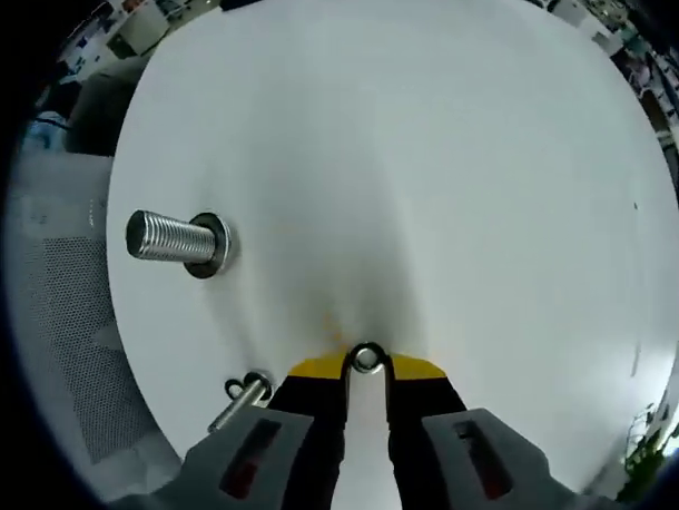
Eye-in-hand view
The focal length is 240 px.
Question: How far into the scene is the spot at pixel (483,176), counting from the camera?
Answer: 12.3 cm

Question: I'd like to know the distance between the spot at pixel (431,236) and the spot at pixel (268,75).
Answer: 17.2 cm

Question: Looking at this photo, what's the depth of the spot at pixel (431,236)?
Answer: 12.3 cm

